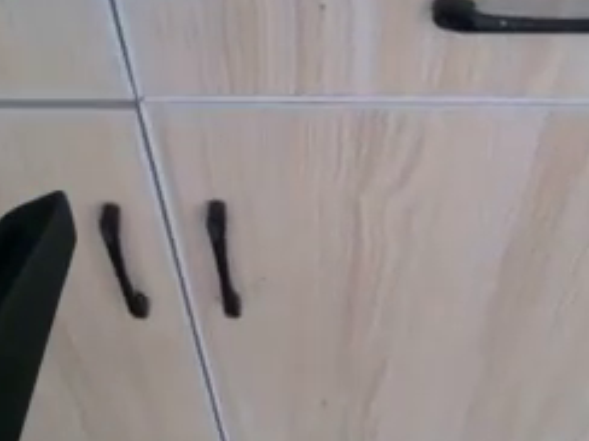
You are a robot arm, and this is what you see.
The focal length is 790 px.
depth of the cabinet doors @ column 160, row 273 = 58 centimetres
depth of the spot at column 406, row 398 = 72 centimetres
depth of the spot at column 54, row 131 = 47 centimetres
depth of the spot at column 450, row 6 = 38 centimetres
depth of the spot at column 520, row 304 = 59 centimetres
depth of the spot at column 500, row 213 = 51 centimetres
